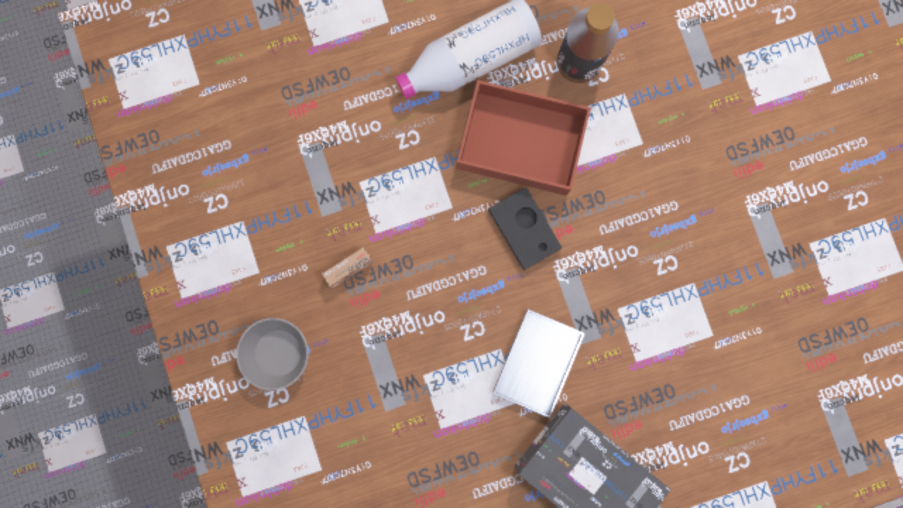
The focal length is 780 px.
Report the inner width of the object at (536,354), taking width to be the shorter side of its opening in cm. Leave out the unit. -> 7.0
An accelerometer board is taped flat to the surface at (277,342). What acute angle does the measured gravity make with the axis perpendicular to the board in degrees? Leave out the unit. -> 0
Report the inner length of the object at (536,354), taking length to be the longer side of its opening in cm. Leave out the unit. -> 10.5
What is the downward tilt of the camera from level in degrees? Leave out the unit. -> 85
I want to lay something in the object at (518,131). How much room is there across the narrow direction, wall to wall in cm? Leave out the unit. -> 9.7
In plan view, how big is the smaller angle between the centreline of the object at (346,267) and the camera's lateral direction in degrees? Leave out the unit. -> 33
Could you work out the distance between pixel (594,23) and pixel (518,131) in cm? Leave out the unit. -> 18.0
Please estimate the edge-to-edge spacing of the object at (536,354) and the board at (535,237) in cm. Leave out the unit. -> 4.8
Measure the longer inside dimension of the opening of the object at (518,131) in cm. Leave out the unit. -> 13.4
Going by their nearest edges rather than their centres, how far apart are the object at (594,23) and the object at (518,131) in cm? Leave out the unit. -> 3.9
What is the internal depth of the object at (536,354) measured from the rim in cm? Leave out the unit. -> 1.4
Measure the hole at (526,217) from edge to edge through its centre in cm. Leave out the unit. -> 2.7
